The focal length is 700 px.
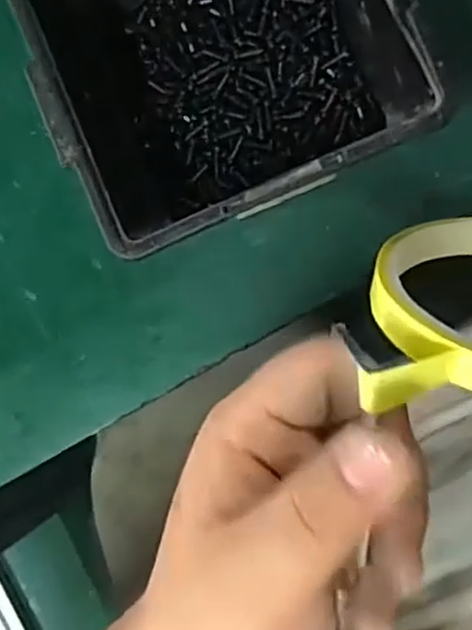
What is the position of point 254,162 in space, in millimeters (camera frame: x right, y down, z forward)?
(7, -59, 271)

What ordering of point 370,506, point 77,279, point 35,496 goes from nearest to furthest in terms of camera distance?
point 370,506, point 77,279, point 35,496

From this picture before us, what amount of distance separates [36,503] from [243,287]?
35.1 centimetres

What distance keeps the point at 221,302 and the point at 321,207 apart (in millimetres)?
55

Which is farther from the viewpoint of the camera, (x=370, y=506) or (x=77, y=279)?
(x=77, y=279)

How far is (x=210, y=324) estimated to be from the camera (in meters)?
0.287

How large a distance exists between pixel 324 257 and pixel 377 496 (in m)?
0.131

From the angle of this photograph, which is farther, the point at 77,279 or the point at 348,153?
the point at 77,279

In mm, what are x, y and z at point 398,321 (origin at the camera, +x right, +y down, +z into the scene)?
(45, 2, 195)

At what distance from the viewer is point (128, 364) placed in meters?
0.292

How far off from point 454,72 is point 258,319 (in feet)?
0.408

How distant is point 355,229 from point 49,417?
0.149 metres

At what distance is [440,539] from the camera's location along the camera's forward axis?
0.918ft

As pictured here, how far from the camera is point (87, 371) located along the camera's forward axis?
0.293m

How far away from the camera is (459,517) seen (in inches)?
11.24

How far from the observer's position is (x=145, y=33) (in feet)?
0.897

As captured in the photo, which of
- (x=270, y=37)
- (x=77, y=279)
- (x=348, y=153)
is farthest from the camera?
(x=77, y=279)

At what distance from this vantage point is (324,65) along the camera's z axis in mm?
266

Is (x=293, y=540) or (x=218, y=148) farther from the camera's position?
(x=218, y=148)

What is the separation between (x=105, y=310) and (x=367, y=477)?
16.2 cm

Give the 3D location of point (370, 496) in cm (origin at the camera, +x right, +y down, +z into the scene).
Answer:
(3.1, 4.2, 16.1)

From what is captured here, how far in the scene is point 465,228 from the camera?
0.244 m

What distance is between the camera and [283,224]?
27.6cm
